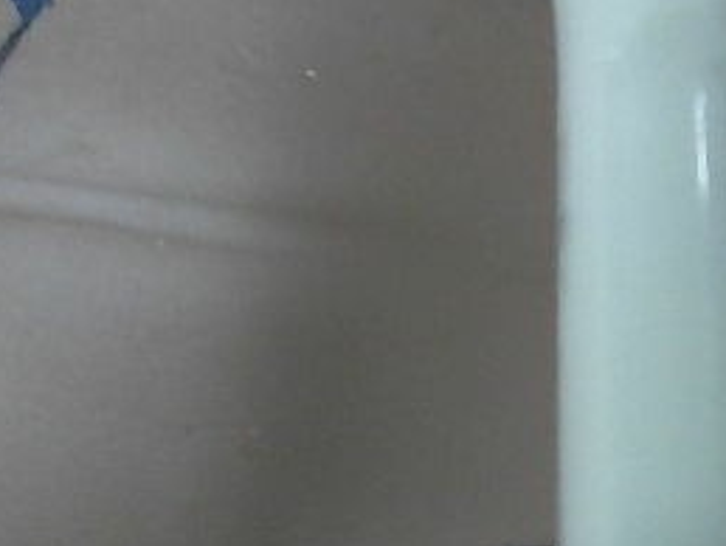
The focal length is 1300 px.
Judging by eye, point (676, 350) is 14.3 cm from the camera.
The real-world distance between point (676, 350) and point (164, 173) is approximately 24.1 cm.
The camera sees point (164, 173) at a depth of 36.5 cm.
The distance between the lens and point (699, 12) is 14.6 cm.
From where the picture was taken, point (206, 192) is about 36.4 cm away.
The distance between the lens and point (302, 240) is 36.4 cm.
The estimated depth of point (645, 358) from the camera is 14.3 cm.
The distance from the camera to point (254, 85) comes out to 36.0 cm.
